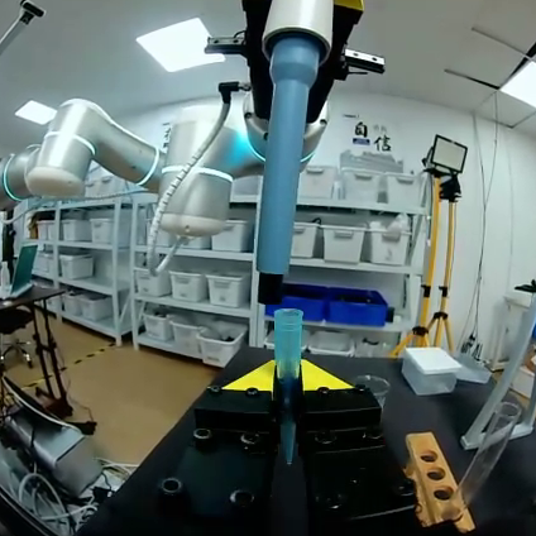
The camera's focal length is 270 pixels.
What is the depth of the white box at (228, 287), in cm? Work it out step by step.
Real size ≈ 24.3 cm
Opposite edges: (228, 274), (228, 306)
Size in pixels = 306 - 274 = 32 px
Distance from the camera = focal length × real size / size in pixels = 270 × 24.3 / 32 = 205.0 cm
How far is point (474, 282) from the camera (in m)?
2.145
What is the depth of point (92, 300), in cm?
225.3
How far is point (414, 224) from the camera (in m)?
1.976
